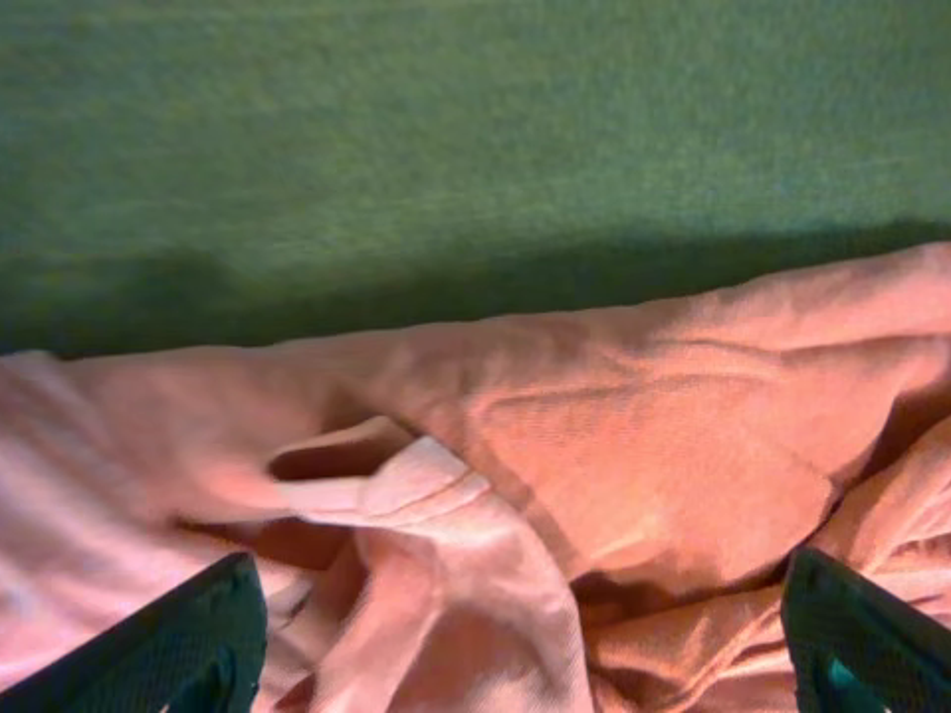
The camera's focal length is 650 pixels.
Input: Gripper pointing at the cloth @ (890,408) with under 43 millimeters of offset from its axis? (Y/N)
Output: N
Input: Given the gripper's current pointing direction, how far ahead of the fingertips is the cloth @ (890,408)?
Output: 8.5 centimeters
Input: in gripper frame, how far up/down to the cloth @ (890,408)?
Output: down by 2.0 centimeters
